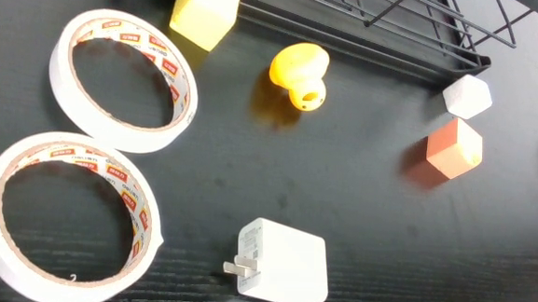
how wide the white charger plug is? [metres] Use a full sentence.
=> The physical width of the white charger plug comes out to 0.062 metres.
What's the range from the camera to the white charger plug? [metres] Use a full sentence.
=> From the viewpoint of this photo, the white charger plug is 0.353 metres away.
